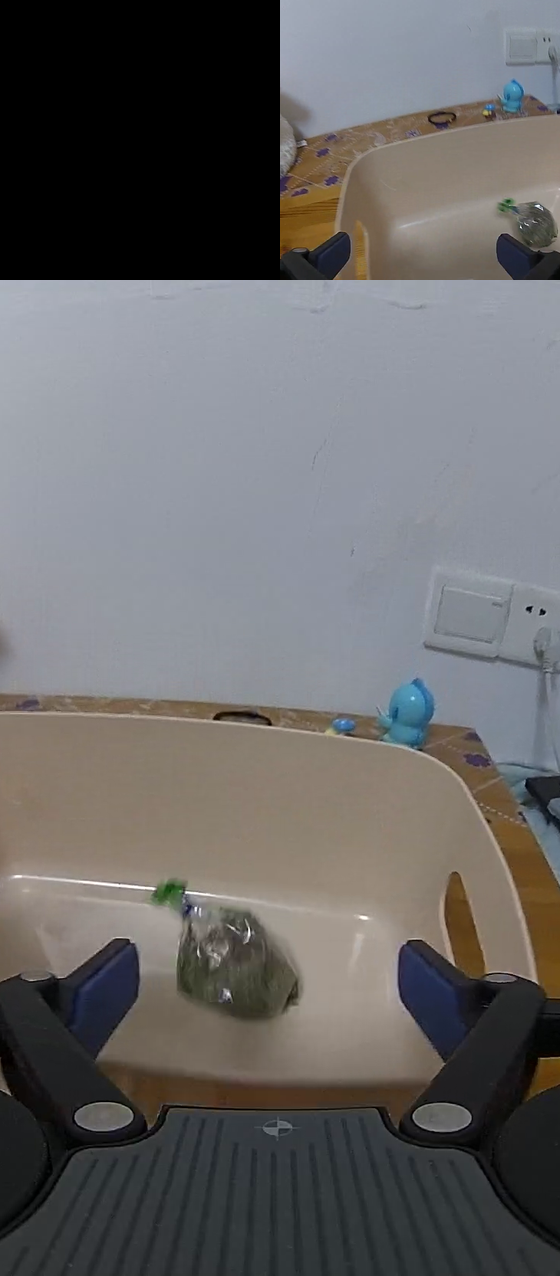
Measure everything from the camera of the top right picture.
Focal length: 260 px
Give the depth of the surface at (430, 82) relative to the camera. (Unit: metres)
0.574 metres

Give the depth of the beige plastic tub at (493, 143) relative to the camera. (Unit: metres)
0.298 metres

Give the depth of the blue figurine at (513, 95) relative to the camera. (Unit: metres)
0.535 metres

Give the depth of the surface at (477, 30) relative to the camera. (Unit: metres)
0.531 metres

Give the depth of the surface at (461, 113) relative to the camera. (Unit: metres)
0.571 metres

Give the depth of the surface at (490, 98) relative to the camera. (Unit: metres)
0.627 metres

